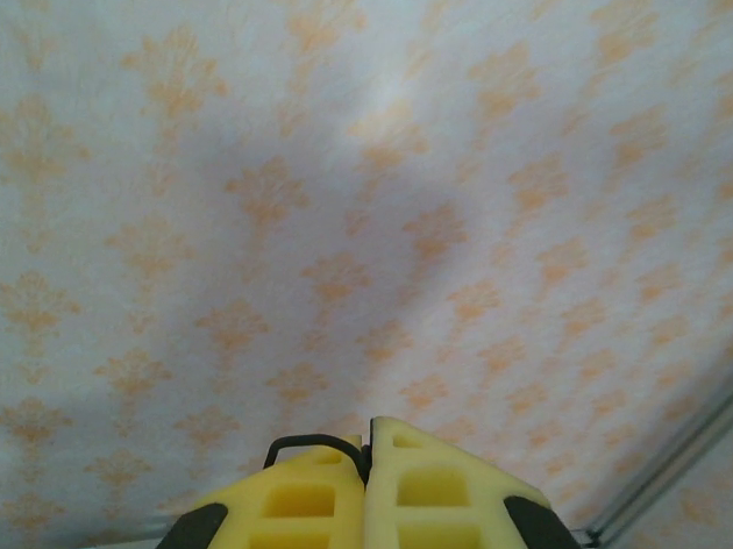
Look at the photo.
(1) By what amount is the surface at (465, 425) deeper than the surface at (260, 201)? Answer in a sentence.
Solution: The surface at (465, 425) is farther from the camera than the surface at (260, 201) by 219 millimeters.
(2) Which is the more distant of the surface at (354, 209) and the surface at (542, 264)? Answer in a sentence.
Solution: Given the surface at (354, 209) and the surface at (542, 264), the farther one from the lens is the surface at (542, 264).
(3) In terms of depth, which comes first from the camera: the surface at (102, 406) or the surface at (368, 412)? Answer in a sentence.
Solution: Between the surface at (102, 406) and the surface at (368, 412), the one that comes first in depth is the surface at (102, 406).
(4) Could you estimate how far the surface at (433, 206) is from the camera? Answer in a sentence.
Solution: The depth of the surface at (433, 206) is 371 millimeters.
